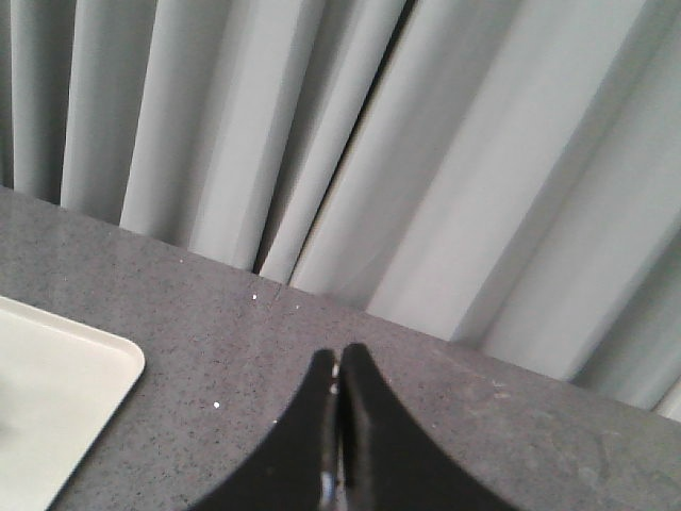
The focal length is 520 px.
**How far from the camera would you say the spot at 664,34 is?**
556 mm

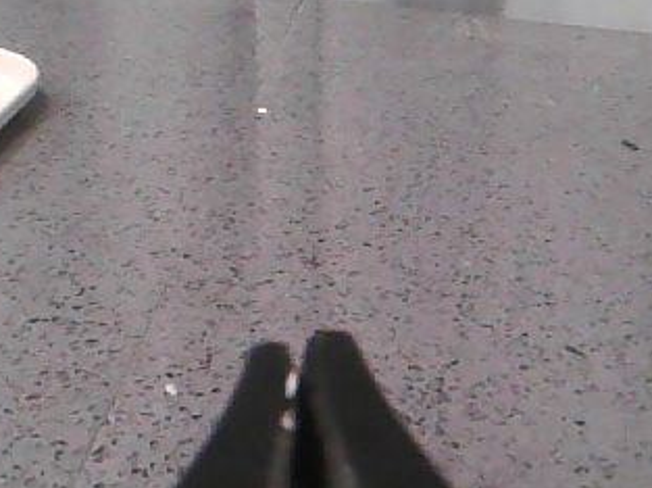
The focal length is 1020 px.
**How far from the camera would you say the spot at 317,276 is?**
329 mm

